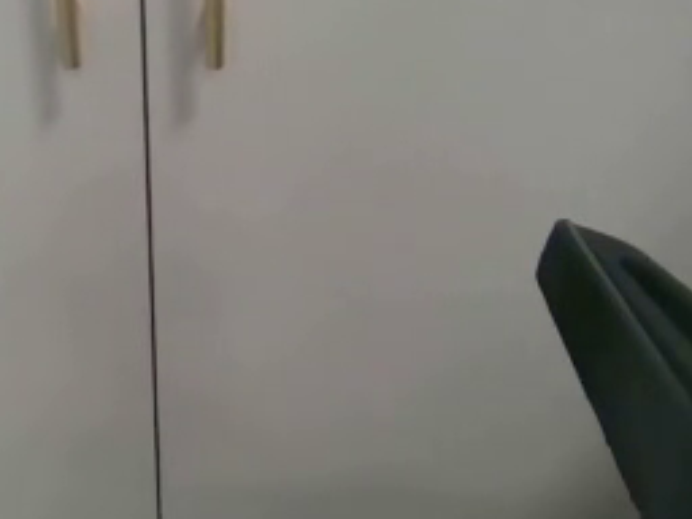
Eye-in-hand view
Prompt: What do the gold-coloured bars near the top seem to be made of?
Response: Brass-coloured metal

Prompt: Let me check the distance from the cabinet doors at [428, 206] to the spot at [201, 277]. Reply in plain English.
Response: Best guess: 0.153 meters.

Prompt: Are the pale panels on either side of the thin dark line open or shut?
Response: Shut

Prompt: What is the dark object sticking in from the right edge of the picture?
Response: It looks like a finger of the gripper holding the camera.

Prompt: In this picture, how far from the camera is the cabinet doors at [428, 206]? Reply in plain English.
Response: Around 0.587 meters.

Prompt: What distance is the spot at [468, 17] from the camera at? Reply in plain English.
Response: 0.525 meters, roughly.

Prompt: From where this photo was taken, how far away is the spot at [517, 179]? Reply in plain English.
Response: Approximately 0.588 meters.

